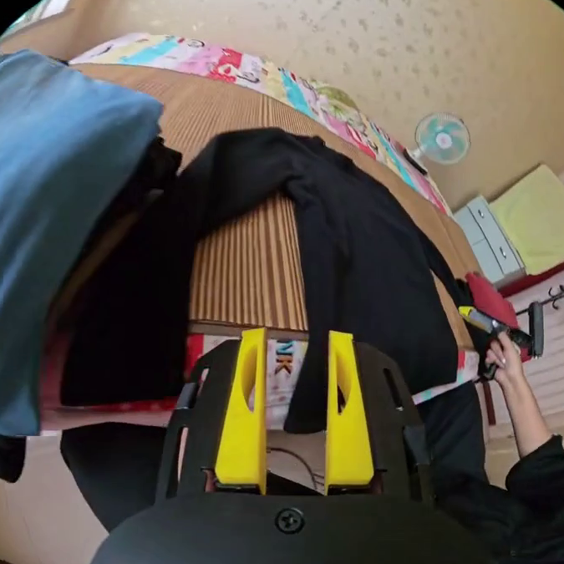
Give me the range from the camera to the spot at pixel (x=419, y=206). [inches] 46.5
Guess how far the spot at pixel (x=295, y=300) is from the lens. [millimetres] 388
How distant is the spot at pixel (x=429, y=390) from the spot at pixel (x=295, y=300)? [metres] 0.451
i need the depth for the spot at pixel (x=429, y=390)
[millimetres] 494
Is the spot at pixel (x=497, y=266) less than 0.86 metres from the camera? no
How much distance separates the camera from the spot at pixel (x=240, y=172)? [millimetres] 478
